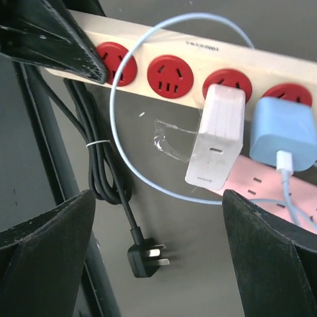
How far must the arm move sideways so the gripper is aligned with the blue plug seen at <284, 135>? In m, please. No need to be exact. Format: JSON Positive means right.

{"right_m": 0.08}

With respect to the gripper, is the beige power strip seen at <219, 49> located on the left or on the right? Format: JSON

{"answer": "right"}

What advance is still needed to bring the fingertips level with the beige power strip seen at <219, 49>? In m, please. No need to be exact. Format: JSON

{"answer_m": 0.10}

